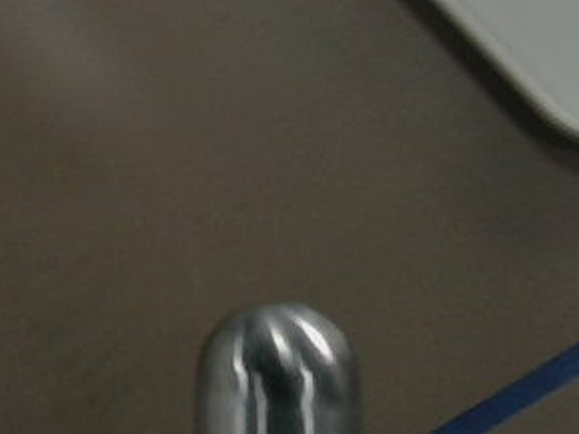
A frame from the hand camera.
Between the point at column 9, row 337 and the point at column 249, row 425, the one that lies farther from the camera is the point at column 9, row 337.
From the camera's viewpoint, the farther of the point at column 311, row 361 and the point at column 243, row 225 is the point at column 243, row 225.
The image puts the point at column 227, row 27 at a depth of 43.6 centimetres.
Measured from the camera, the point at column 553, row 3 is 43.3 centimetres away.
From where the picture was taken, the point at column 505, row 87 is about 41.6 centimetres away.
